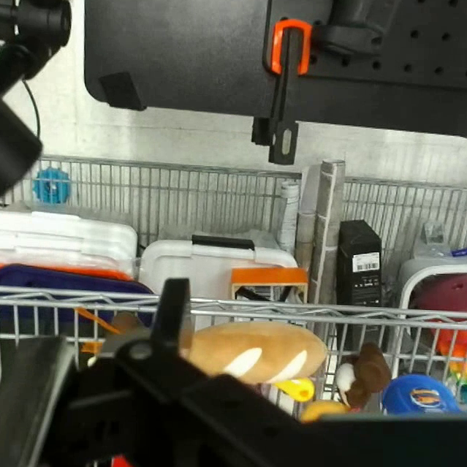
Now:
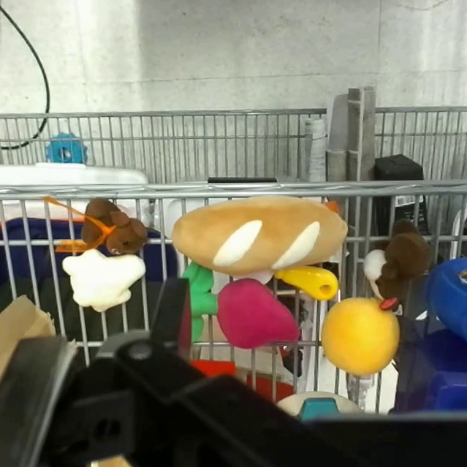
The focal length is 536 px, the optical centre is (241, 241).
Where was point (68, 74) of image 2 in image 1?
[60, 113]
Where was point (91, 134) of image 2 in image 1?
[82, 178]
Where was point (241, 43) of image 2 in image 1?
hidden
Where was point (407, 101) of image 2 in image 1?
[371, 167]
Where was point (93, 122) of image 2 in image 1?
[85, 167]
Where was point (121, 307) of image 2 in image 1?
hidden
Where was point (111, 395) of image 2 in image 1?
on the gripper
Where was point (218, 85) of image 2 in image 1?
[202, 137]
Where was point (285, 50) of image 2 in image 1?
hidden
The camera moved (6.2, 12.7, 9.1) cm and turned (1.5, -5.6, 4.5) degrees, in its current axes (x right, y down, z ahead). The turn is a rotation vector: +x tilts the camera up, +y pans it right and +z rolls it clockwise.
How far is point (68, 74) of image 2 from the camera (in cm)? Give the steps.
In image 1: (60, 113)
Lens distortion: small
With the camera's turn undone = (60, 113) rotated by (-1.5, 5.6, -4.5) degrees = (109, 143)
Parallax in y = 143 - 74 = 69 px
Pixels from centre = 143 - 241 = -98 px
Depth = (focal length * move down - pixels from centre * move ahead) / parallax = (536 * 12.7 - (-98) * 9.1) / 69 = (6807.2 - (-891.8)) / 69 = 7699 / 69 = 111.6 cm
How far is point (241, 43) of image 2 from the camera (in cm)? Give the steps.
In image 1: hidden, so can't triangulate
Estimated depth: about 110.2 cm
